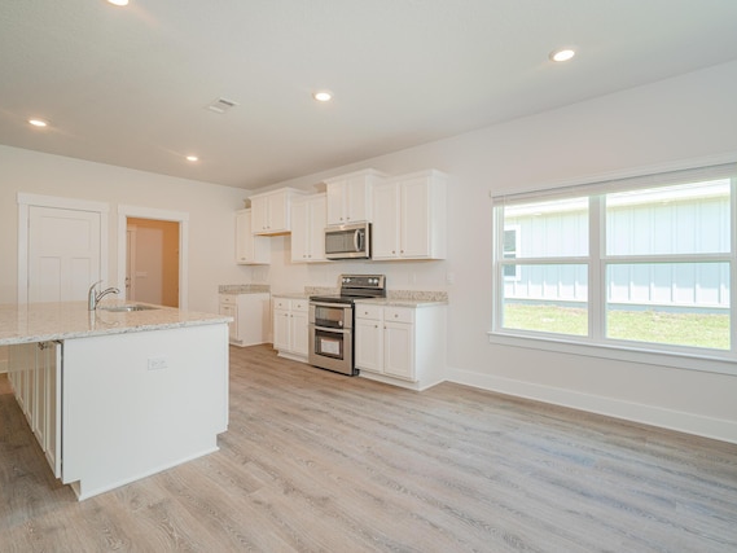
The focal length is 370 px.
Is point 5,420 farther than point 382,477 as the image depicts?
Yes

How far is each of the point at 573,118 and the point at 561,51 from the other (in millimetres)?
990

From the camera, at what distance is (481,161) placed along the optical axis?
3969mm

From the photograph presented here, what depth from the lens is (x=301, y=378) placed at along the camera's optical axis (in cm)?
421

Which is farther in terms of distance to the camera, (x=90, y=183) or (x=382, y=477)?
(x=90, y=183)

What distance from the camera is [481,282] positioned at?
3971 millimetres

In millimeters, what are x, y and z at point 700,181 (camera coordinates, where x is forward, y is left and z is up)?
(2902, -2476, 708)

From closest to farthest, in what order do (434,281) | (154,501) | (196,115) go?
1. (154,501)
2. (196,115)
3. (434,281)

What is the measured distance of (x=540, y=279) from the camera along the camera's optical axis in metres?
3.71

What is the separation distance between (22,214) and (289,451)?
453 centimetres

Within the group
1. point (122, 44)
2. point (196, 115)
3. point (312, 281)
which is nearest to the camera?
point (122, 44)

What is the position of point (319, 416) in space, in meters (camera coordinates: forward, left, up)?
(3.12, 0.42, -1.17)

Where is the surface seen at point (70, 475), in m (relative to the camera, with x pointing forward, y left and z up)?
(1.90, 1.56, -1.04)

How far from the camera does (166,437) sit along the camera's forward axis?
2.28 meters

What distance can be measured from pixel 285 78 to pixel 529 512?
3.20 m

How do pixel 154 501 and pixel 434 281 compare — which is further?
pixel 434 281

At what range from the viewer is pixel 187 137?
4045mm

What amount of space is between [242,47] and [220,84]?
0.59m

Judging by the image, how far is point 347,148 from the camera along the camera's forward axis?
4.47 m

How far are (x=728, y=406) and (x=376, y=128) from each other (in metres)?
3.67

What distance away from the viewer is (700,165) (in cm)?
285

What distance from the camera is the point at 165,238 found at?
25.4 ft

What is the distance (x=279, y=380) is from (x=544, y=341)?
108 inches
